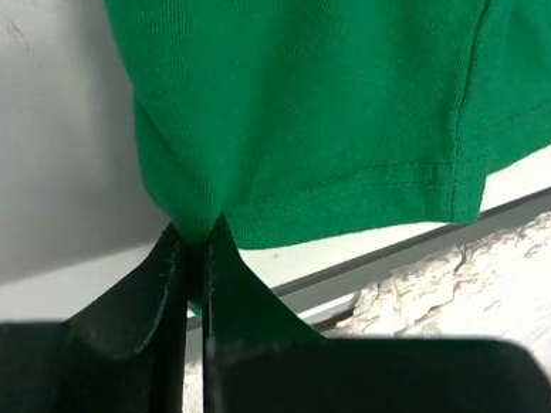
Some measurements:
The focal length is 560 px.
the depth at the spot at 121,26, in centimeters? 10.0 cm
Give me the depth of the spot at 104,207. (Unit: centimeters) 13.2 cm
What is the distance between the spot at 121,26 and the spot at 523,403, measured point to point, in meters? 0.091 m
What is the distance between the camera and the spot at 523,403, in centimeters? 3.4 cm
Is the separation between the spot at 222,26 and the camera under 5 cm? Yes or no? no
